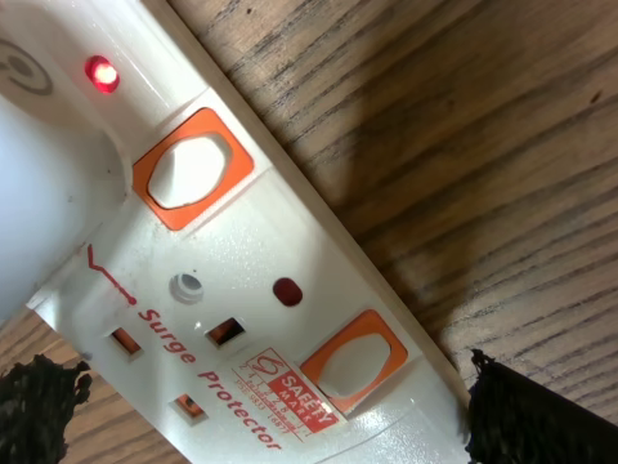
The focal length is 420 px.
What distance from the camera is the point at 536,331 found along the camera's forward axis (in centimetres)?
11.4

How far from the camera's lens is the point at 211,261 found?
8.4 cm

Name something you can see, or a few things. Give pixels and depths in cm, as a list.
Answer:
- counter [536,143]: 9.7 cm
- socket [254,276]: 8.5 cm
- red lamp [101,72]: 7.2 cm
- orange-framed switch [191,169]: 7.9 cm

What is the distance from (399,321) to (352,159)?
0.039 meters

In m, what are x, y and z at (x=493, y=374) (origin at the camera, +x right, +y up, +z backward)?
(0.039, -0.030, -0.091)

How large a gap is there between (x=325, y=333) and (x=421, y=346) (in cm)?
2.5

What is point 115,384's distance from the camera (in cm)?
9.8

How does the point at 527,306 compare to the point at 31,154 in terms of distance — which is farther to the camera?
the point at 527,306

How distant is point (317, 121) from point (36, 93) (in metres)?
0.059

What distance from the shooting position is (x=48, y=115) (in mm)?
52

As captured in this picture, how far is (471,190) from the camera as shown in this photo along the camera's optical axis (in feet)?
0.333

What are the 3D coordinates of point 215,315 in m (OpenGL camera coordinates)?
(-0.020, -0.018, -0.088)

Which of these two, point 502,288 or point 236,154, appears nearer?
point 236,154

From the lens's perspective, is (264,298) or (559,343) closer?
(264,298)

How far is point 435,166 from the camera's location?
3.93 inches

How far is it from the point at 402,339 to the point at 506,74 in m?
0.061

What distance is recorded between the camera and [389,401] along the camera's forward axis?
95 mm

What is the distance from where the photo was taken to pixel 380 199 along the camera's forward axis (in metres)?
0.103
